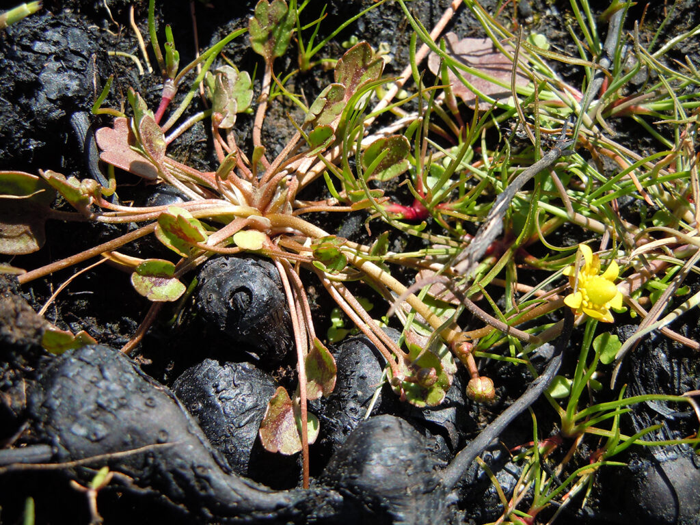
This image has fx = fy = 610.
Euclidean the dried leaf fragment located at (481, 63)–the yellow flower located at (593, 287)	4.5 centimetres.
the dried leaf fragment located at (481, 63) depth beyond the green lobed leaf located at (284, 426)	2.2 centimetres.
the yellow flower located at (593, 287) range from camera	7.7 centimetres.
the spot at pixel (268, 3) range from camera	9.6 centimetres.
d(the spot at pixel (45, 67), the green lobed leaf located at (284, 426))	5.9 centimetres.
